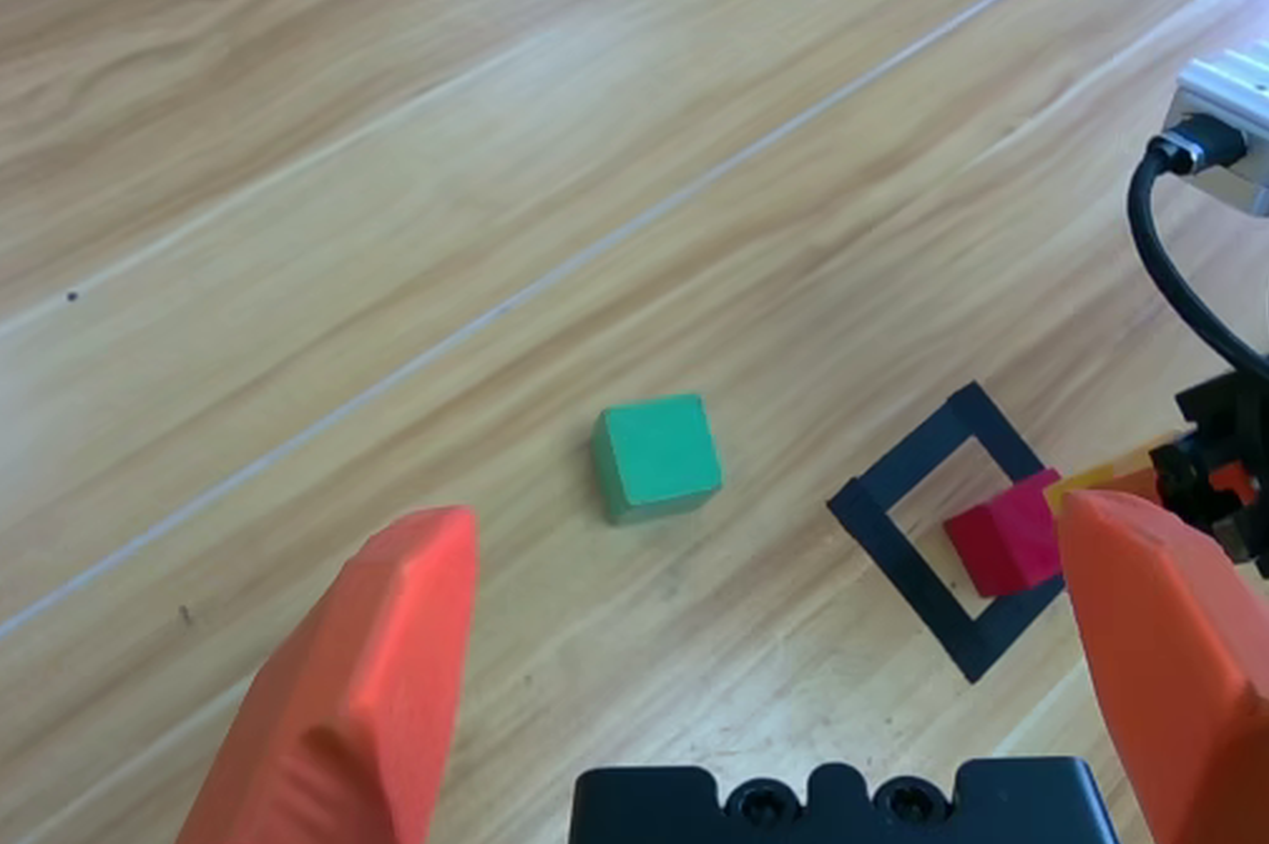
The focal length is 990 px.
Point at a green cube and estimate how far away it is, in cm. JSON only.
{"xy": [657, 463], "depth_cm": 38.4}
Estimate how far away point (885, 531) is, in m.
0.445
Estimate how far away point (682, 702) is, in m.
0.403
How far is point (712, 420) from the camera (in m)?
0.438
